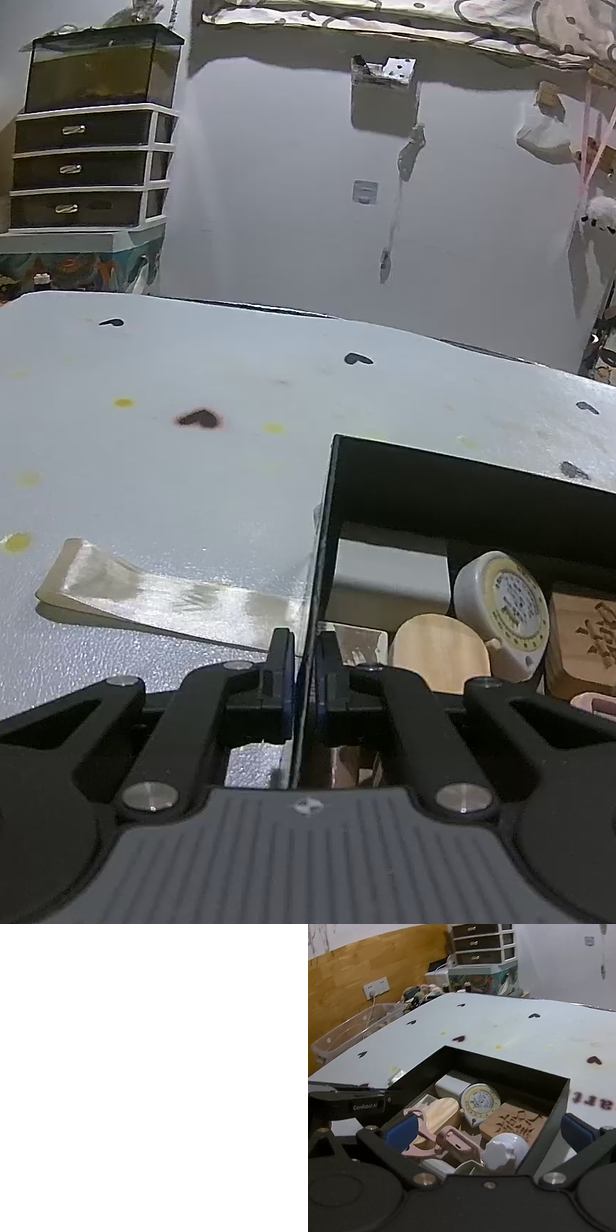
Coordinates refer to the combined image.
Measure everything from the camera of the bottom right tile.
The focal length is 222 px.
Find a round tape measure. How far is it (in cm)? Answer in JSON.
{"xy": [480, 1100], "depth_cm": 28.4}
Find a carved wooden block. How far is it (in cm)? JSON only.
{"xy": [513, 1121], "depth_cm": 25.6}
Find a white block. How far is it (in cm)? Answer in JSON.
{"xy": [452, 1087], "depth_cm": 31.1}
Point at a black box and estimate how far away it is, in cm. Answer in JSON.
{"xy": [510, 1068], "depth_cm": 27.9}
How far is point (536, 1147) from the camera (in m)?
0.180
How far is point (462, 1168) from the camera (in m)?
0.206
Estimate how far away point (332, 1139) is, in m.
0.066
